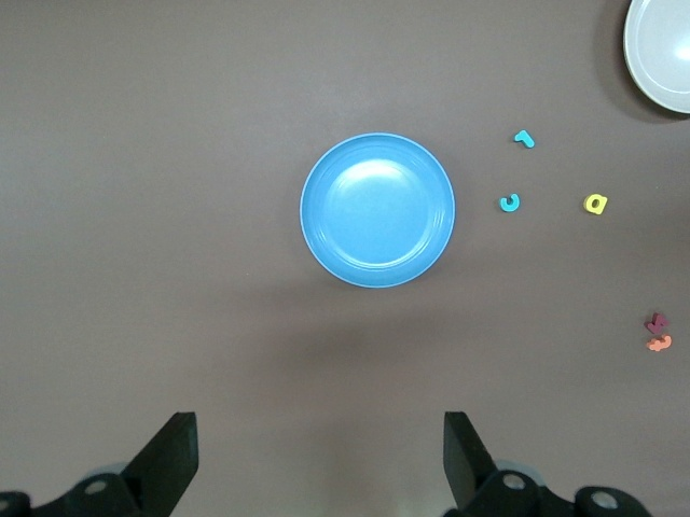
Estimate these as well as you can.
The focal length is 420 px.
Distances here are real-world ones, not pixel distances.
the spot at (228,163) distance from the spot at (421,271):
289 millimetres.
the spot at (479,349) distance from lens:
591 millimetres.
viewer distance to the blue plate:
548 millimetres.
